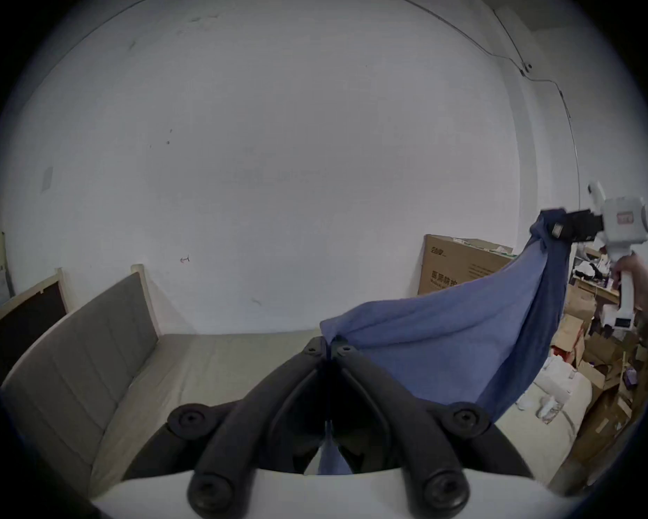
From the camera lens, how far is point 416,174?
94.6 centimetres

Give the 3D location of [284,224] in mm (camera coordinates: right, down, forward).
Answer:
(-173, -156, 858)

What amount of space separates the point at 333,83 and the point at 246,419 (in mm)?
1132

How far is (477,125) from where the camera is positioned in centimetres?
93.9

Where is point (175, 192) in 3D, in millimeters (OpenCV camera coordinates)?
(-662, -297, 693)

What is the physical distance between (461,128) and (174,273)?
1897 millimetres

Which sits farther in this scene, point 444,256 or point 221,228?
point 444,256

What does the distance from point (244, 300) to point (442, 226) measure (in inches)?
47.09

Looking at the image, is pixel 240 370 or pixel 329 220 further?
pixel 329 220

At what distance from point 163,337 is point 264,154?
1039 mm

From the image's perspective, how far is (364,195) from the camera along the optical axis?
2.988 ft

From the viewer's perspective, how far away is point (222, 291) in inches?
33.71

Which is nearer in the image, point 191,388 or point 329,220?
point 191,388

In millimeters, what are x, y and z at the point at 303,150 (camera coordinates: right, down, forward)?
(-92, -483, 790)

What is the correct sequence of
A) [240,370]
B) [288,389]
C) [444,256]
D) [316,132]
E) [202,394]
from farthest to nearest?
1. [444,256]
2. [316,132]
3. [240,370]
4. [202,394]
5. [288,389]

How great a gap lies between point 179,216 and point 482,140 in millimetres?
1956

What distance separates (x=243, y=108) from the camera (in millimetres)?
669

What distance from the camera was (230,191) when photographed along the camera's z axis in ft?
2.50

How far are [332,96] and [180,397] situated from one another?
4.614 feet

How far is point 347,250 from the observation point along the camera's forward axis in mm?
963

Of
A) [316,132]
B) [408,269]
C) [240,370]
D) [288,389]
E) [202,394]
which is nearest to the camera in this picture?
[288,389]

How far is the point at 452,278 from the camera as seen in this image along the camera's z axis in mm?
867

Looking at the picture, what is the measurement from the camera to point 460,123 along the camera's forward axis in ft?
2.98
